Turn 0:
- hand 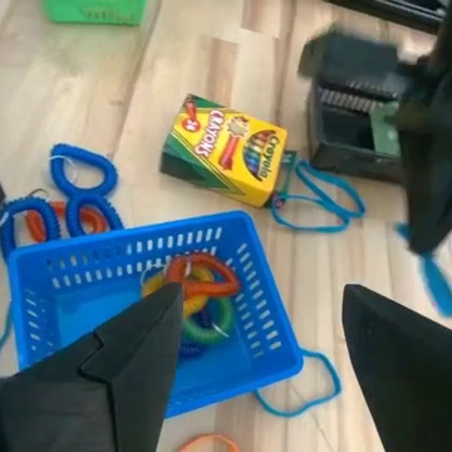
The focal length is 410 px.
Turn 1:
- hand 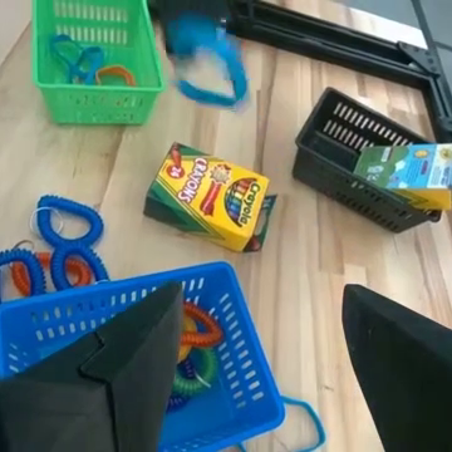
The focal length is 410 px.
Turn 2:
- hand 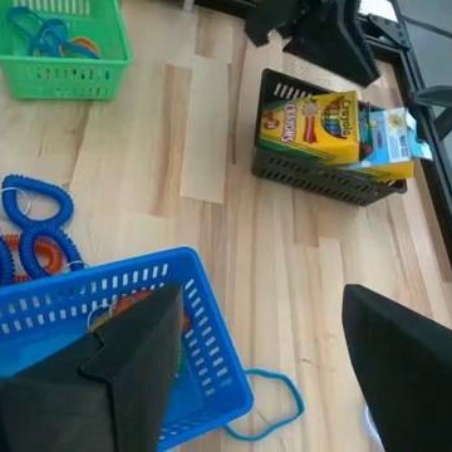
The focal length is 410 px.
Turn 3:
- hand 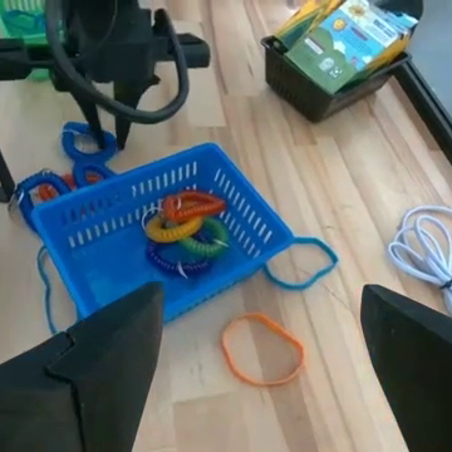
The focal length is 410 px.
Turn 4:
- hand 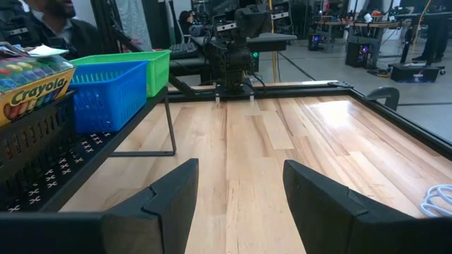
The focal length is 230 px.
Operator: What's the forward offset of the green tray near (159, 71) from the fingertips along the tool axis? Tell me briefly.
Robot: Approx. 10.3 inches.
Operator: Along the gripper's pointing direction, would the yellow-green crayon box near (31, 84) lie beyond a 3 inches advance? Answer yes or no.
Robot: No.
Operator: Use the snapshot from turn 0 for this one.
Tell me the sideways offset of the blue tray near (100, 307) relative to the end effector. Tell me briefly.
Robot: Roughly 4.0 inches left.
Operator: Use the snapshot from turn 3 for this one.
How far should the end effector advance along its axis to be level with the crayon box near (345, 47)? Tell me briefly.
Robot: Around 14.5 inches forward.
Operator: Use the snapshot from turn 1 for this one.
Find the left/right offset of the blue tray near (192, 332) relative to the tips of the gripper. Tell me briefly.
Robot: 1.5 inches left or so.
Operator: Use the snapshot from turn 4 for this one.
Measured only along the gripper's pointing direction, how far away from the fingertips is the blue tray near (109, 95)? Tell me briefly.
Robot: About 4.6 inches.
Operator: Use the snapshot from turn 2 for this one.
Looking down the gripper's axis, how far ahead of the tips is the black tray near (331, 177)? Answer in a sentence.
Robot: That'd be 11.6 inches.
